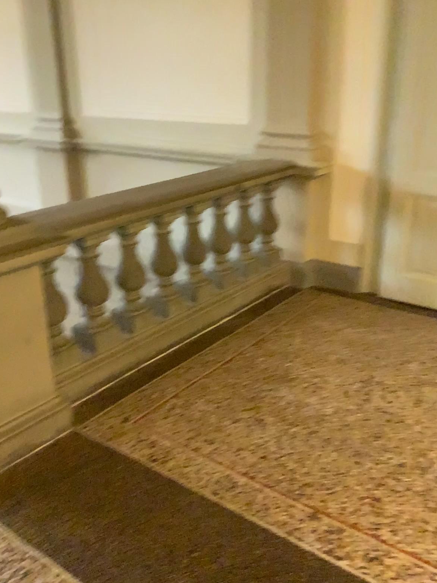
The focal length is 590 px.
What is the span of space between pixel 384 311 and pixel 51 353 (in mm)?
2167

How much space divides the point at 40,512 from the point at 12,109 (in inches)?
59.4

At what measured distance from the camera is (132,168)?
4.91 m

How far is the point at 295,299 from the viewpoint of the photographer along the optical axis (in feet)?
13.5

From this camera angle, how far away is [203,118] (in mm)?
4626

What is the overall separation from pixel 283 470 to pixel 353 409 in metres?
0.59

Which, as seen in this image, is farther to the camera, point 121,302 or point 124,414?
point 121,302

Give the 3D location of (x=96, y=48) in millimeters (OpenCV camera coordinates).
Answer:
(-997, -1988, 4788)

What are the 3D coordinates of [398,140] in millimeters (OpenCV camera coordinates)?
(1136, -952, 3766)

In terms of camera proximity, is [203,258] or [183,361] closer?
[183,361]

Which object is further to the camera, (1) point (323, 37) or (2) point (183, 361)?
(1) point (323, 37)

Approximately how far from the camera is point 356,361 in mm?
3270

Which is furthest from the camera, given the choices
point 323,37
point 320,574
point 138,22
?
point 138,22

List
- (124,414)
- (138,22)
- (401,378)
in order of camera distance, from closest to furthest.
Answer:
(124,414), (401,378), (138,22)

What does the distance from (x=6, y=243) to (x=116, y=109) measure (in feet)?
9.86

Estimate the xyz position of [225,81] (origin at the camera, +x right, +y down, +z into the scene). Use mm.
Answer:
(50, -1584, 4461)

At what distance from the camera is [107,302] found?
3.25m

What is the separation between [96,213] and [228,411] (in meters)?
1.12

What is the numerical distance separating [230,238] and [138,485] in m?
2.02

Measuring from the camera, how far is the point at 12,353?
7.97 ft

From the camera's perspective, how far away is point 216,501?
2.25 meters

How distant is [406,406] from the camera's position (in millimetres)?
2842

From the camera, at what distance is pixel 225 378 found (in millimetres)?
3132
